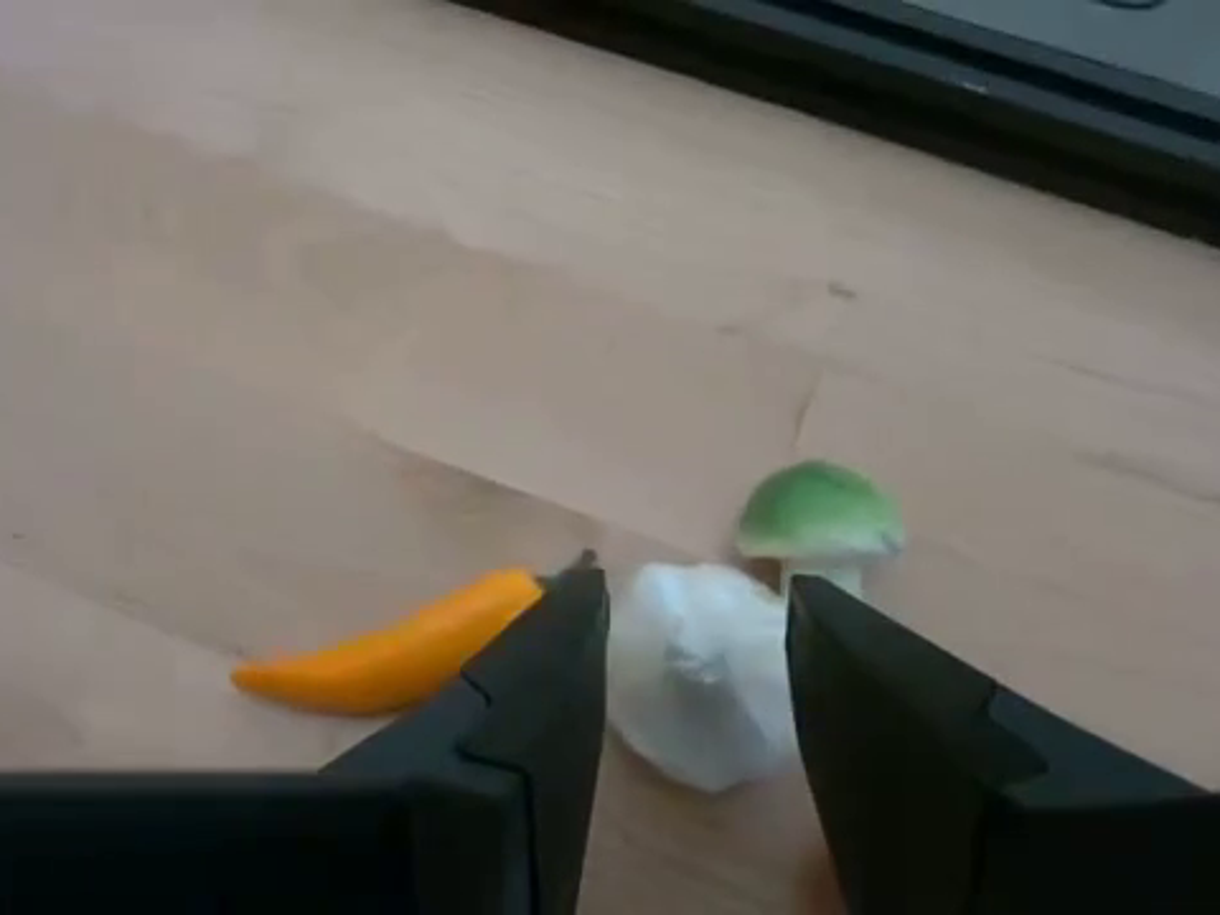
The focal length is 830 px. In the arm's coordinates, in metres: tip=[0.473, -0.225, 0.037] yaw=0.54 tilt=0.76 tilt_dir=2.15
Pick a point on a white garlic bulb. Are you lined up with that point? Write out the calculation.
White garlic bulb: at (697, 667)
Where the gripper would land if it went straight down: (700, 632)
Gap right in the picture: about -0.001 m
Gap up in the picture: about -0.005 m
Picture right, in the arm's axes = (cos(yaw), sin(yaw)) = (cos(0.54), sin(0.54)) = (0.858, 0.514)
Picture up, in the arm's axes = (-sin(yaw), cos(yaw)) = (-0.514, 0.858)
Move = gap right * picture right + gap up * picture up = -0.001 * (0.858, 0.514) + (-0.005) * (-0.514, 0.858) = (0.002, -0.005) m
Goal = tip + move = (0.473, -0.225) + (0.002, -0.005) = (0.475, -0.230) m
Distance to move = sqrt(0.002^2 + (-0.005)^2) = 0.005 m
Lined up (within 0.02 m)? 0.005 < 0.02, so yes
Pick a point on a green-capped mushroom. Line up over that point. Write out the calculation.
Green-capped mushroom: at (817, 517)
Where the gripper would land if it went straight down: (700, 632)
Gap right in the picture: about 0.019 m
Gap up in the picture: about 0.018 m
Picture right, in the arm's axes = (cos(yaw), sin(yaw)) = (cos(0.54), sin(0.54)) = (0.858, 0.514)
Picture up, in the arm's axes = (-sin(yaw), cos(yaw)) = (-0.514, 0.858)
Move = gap right * picture right + gap up * picture up = 0.019 * (0.858, 0.514) + 0.018 * (-0.514, 0.858) = (0.007, 0.025) m
Goal = tip + move = (0.473, -0.225) + (0.007, 0.025) = (0.480, -0.200) m
Distance to move = sqrt(0.007^2 + 0.025^2) = 0.026 m
Lined up to begin with (within 0.02 m)? 0.026 >= 0.02, so no
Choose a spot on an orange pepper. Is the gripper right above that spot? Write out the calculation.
Orange pepper: at (395, 644)
Where the gripper would land if it went straight down: (700, 632)
Gap right in the picture: about -0.049 m
Gap up in the picture: about -0.001 m
Picture right, in the arm's axes = (cos(yaw), sin(yaw)) = (cos(0.54), sin(0.54)) = (0.858, 0.514)
Picture up, in the arm's axes = (-sin(yaw), cos(yaw)) = (-0.514, 0.858)
Move = gap right * picture right + gap up * picture up = -0.049 * (0.858, 0.514) + (-0.001) * (-0.514, 0.858) = (-0.042, -0.026) m
Goal = tip + move = (0.473, -0.225) + (-0.042, -0.026) = (0.431, -0.251) m
Distance to move = sqrt((-0.042)^2 + (-0.026)^2) = 0.049 m
Lined up (within 0.02 m)? 0.049 >= 0.02, so no
